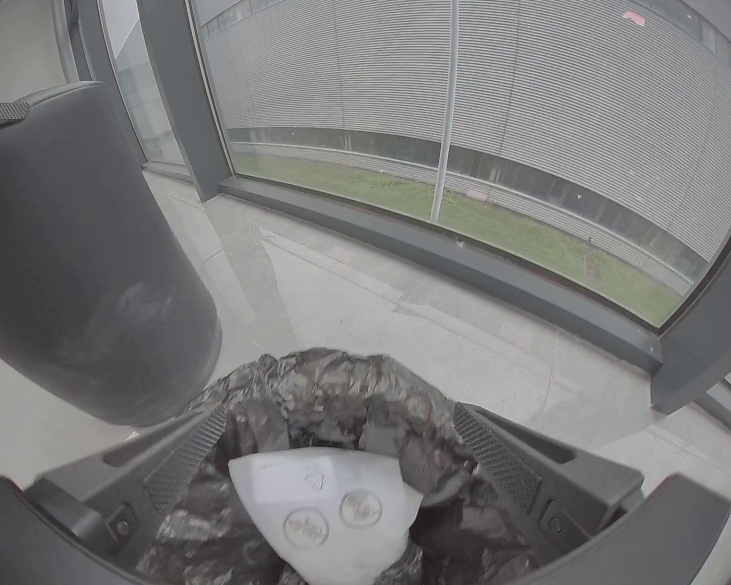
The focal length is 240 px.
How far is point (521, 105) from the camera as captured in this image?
0.298 m

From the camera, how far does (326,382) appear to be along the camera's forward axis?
0.121 metres

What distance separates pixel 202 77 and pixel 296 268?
0.732 metres

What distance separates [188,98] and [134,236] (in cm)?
71.4

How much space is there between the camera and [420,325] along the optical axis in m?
0.425

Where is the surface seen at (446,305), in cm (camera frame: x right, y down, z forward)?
(15.0, 2.4, 45.0)

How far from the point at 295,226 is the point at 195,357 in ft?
1.414

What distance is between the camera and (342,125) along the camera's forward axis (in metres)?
0.489

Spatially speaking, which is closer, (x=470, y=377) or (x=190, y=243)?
(x=470, y=377)

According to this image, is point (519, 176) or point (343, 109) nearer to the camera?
point (519, 176)

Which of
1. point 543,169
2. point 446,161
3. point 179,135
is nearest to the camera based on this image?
point 543,169

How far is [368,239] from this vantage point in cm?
55.7

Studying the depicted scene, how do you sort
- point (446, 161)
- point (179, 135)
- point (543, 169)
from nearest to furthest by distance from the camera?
point (543, 169) < point (446, 161) < point (179, 135)

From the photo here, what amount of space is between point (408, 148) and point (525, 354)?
0.439 meters

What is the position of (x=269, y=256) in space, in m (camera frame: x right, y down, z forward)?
(-0.227, -0.084, 0.549)

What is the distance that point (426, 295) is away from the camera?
0.467 metres

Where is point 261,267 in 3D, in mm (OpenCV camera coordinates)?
(-237, -57, 527)

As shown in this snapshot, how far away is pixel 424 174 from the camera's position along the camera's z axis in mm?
474

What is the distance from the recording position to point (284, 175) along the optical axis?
0.683 m

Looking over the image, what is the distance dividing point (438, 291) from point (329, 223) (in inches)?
12.34

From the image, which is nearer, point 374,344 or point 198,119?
point 374,344

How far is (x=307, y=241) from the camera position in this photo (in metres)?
0.580

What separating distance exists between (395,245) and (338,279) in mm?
144
